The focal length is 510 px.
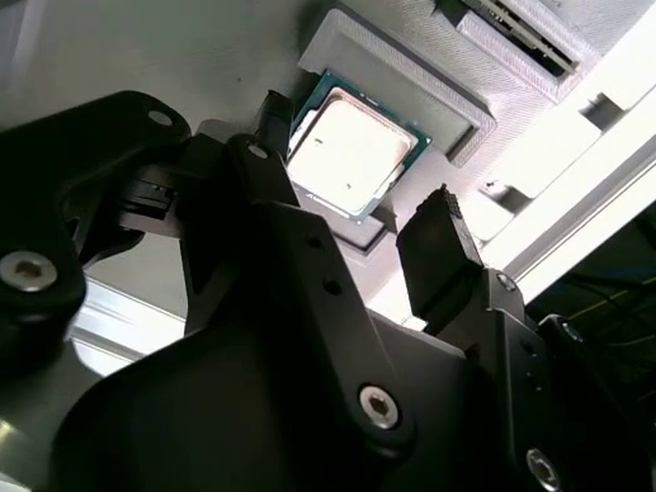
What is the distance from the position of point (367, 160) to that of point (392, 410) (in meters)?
0.10

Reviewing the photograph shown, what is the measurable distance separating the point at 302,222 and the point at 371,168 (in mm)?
64

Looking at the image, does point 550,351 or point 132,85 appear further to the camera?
point 132,85

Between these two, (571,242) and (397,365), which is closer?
(397,365)

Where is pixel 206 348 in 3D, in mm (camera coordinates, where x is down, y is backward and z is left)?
(15, -73, 18)

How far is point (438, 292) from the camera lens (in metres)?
0.14

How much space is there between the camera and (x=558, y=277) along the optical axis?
0.669 ft

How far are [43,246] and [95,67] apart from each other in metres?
0.10

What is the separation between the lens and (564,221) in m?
0.19

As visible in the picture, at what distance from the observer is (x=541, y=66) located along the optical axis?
126mm

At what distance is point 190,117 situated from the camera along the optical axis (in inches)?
6.22

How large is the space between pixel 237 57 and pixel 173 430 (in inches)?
4.60

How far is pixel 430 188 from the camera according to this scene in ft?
0.57

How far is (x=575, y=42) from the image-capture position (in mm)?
121

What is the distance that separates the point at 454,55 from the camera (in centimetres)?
14.6

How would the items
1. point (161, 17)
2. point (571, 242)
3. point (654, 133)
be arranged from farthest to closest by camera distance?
point (571, 242)
point (654, 133)
point (161, 17)

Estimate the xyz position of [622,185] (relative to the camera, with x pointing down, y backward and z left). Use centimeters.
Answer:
(-2.1, -18.0, -10.5)

